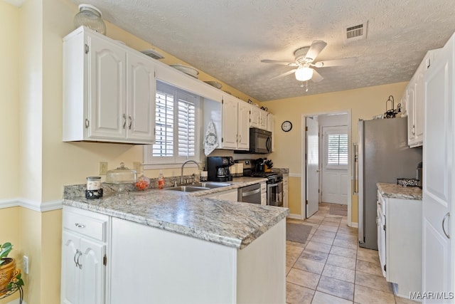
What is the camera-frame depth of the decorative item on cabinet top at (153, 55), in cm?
212.7
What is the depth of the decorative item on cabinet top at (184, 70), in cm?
255.5
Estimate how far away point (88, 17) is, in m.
1.73
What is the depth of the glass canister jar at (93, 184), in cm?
167.7
